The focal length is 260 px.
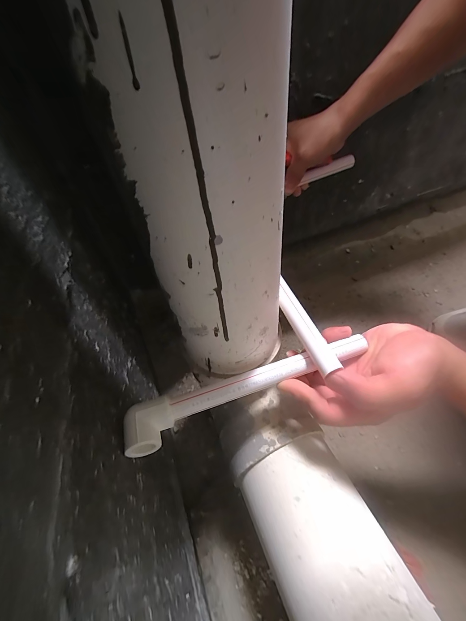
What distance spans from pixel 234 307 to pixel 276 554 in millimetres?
225

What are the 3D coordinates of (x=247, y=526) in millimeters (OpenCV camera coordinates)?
(19, 284, 346)

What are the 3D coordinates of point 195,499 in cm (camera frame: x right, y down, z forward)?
(-5.1, 25.6, 35.7)

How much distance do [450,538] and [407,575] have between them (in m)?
0.194

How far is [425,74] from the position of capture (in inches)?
14.10

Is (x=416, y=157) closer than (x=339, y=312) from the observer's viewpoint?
No

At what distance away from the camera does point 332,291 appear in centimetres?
63.7

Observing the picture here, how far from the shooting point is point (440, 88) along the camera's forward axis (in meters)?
0.554

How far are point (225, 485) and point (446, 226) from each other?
902mm

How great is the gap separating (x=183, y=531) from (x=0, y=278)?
1.045 feet

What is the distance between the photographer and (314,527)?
222 mm

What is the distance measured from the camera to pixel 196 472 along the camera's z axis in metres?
0.386

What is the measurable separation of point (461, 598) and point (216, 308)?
0.428 metres

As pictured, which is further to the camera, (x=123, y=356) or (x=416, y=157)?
(x=416, y=157)

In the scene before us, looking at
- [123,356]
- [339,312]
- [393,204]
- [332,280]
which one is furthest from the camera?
[393,204]

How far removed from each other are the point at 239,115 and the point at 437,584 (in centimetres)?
49.6

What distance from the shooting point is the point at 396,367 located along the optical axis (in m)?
0.216

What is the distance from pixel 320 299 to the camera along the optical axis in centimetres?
62.2

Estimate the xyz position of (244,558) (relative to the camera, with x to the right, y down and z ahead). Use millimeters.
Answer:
(14, 305, 324)

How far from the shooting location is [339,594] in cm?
19.5

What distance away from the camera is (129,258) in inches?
20.59

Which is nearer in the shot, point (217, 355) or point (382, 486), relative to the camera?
point (217, 355)

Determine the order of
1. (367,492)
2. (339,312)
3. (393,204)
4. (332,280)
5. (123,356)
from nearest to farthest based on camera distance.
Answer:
(123,356)
(367,492)
(339,312)
(332,280)
(393,204)
